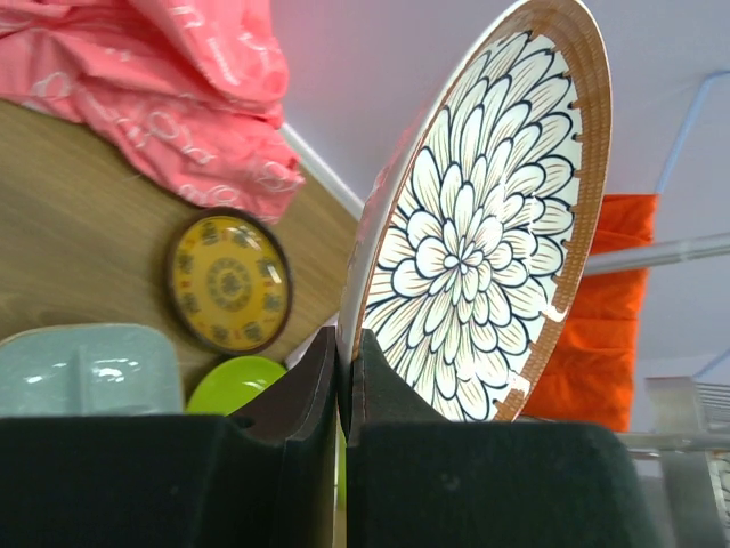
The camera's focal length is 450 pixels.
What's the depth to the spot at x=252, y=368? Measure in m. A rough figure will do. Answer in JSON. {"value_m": 0.44}
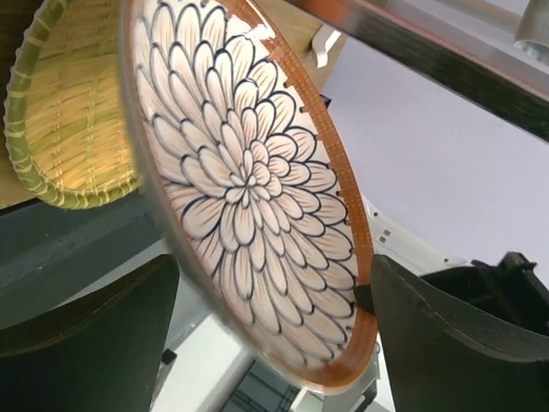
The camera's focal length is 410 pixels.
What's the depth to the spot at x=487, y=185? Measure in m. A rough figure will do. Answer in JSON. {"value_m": 0.75}
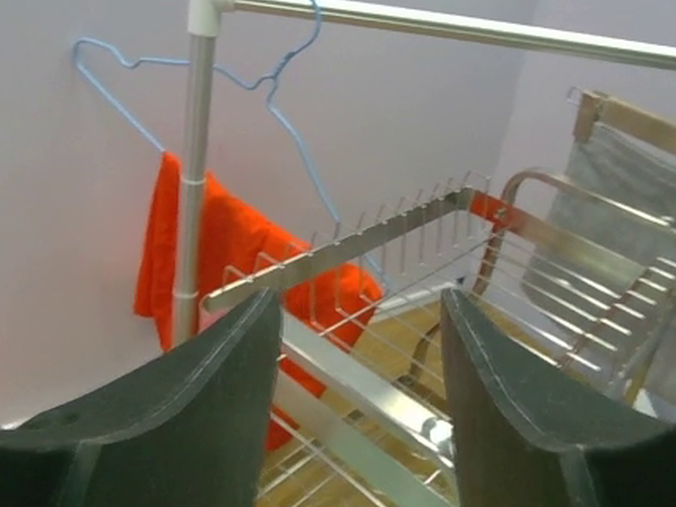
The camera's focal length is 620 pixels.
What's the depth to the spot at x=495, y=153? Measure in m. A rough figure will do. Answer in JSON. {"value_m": 1.09}
